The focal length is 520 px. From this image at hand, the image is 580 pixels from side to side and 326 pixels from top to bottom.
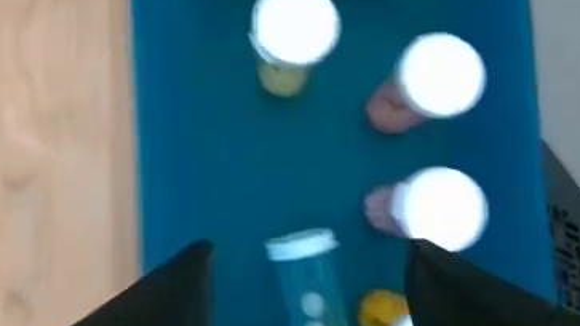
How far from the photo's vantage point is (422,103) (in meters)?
0.166

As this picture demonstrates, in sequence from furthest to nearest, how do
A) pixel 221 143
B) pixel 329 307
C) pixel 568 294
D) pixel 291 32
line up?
pixel 568 294 → pixel 221 143 → pixel 329 307 → pixel 291 32

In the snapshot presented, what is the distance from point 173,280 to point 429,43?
0.120 meters

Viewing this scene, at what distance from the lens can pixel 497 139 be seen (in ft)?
0.597

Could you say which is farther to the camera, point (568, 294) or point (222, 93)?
point (568, 294)

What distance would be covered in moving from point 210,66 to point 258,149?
4.2 centimetres

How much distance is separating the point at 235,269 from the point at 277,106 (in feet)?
0.237

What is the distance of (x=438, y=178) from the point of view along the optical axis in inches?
6.46

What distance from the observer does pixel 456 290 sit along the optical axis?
8.4 cm

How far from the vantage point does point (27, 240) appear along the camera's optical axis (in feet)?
0.693

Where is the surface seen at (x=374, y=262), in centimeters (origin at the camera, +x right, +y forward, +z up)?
(3.6, 22.2, -4.3)

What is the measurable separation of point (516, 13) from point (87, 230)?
0.599 feet

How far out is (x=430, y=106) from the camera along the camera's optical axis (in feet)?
0.544

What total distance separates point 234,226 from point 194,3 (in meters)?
0.095

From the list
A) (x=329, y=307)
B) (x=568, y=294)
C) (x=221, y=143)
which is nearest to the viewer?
(x=329, y=307)

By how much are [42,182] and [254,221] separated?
93 millimetres

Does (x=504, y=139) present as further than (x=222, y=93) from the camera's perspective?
No

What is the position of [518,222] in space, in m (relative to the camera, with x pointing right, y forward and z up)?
(0.073, 0.170, -0.019)

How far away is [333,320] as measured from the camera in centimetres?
20.2

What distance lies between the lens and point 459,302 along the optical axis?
83 mm

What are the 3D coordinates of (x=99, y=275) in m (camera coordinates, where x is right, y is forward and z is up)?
(-0.081, 0.213, -0.048)

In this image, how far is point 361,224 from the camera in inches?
8.81
